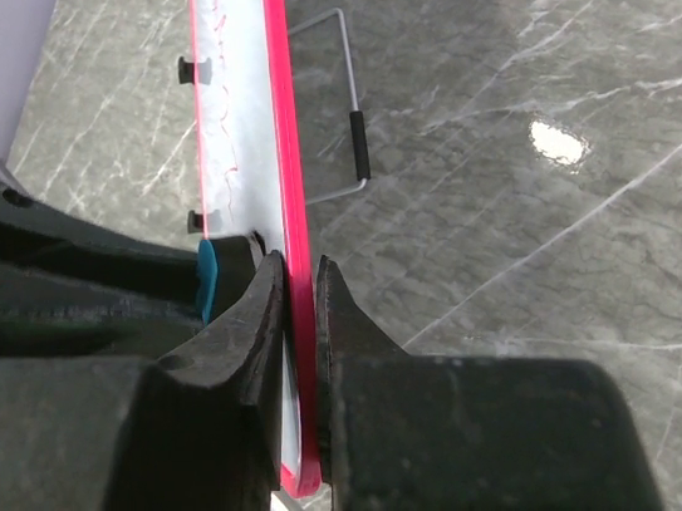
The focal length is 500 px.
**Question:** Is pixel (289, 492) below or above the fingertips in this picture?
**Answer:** Below.

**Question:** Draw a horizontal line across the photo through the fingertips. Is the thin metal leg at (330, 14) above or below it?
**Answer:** Above.

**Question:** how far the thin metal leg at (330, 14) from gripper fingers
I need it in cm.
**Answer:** 30 cm.

